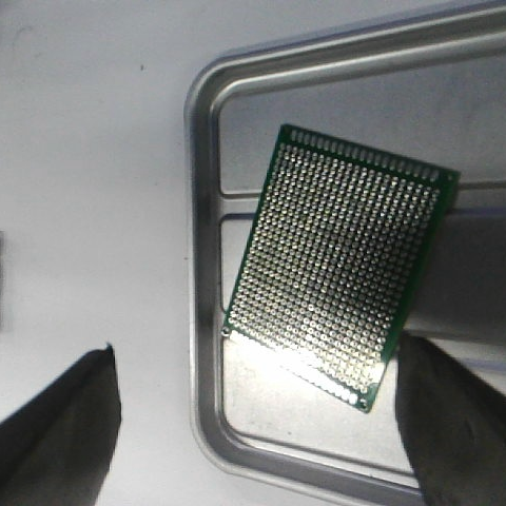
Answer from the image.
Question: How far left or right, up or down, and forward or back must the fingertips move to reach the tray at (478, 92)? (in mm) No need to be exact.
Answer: 64 mm right, 59 mm up, 55 mm forward.

